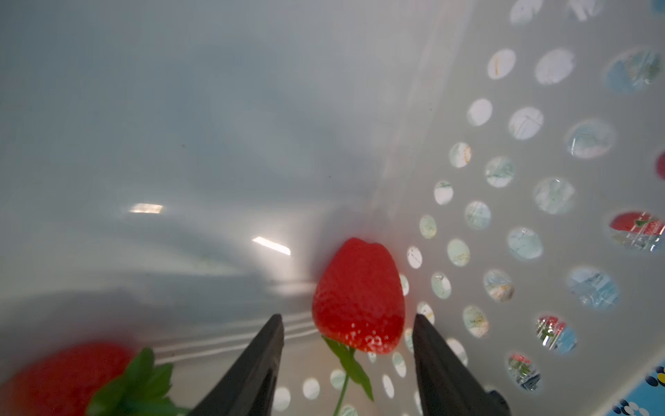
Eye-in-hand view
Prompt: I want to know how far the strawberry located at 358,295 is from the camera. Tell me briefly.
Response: Looks like 95 mm.

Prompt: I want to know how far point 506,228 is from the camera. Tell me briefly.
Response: Looks like 78 mm.

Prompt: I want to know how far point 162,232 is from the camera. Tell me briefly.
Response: Looks like 80 mm.

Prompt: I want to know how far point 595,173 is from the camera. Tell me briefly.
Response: Looks like 60 mm.

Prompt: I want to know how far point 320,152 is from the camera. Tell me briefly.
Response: Looks like 92 mm.

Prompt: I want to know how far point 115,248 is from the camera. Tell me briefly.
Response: Looks like 75 mm.

